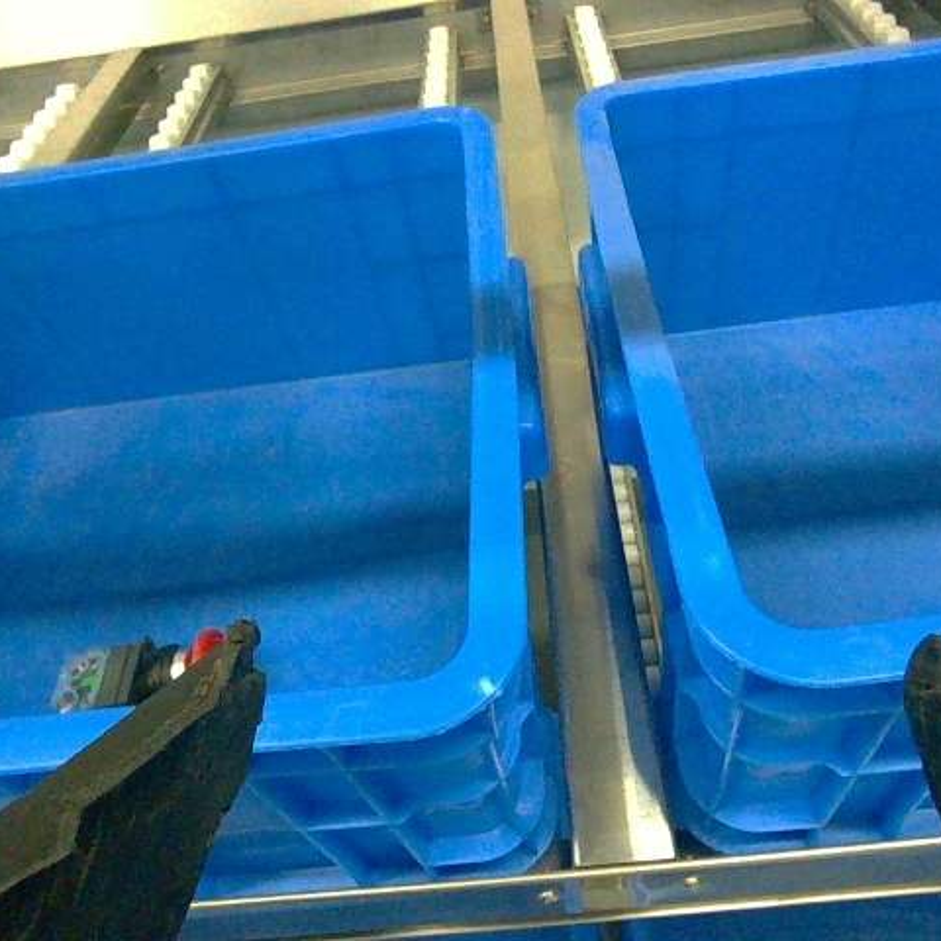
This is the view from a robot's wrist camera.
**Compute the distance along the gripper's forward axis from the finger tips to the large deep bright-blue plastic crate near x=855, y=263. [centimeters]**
40 centimeters.

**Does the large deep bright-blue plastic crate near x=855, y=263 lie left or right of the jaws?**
Right.

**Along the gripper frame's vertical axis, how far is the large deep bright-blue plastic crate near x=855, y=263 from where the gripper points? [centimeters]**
5 centimeters down.

